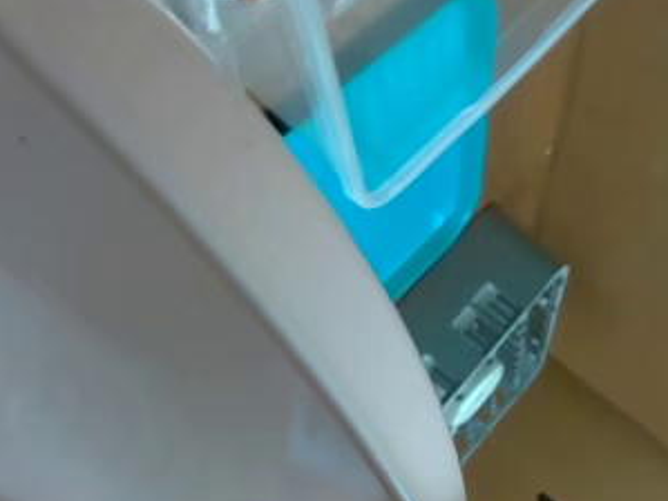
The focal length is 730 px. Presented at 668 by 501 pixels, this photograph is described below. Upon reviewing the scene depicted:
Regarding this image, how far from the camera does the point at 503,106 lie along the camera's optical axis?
1.974 ft

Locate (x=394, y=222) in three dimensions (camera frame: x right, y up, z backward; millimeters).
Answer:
(49, 22, -572)

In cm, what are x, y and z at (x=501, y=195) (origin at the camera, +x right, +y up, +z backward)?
(17.8, 5.8, -75.4)

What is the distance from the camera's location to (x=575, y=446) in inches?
46.01

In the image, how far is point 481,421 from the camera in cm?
100.9

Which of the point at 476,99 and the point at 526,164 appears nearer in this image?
the point at 476,99

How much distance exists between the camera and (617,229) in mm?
791

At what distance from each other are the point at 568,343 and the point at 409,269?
0.564 meters

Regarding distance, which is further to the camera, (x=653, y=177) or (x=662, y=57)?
(x=653, y=177)

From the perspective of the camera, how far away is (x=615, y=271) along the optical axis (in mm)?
854

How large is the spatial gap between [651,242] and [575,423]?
527 mm

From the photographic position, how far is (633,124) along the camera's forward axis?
25.95 inches

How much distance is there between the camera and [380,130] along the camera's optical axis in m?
0.465

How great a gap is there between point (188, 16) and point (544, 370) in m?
1.057

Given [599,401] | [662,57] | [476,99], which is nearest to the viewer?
[476,99]

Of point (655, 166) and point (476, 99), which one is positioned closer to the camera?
point (476, 99)

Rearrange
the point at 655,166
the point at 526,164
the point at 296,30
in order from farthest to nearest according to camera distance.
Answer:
the point at 526,164 > the point at 655,166 > the point at 296,30

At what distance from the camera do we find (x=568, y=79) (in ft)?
2.238

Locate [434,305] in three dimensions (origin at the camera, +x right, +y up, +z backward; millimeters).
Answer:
(101, -54, -711)

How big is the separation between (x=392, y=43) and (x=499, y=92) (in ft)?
0.375

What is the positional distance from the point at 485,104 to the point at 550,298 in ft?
1.838

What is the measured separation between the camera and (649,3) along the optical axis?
1.820 ft

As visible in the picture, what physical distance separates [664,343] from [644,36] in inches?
17.99
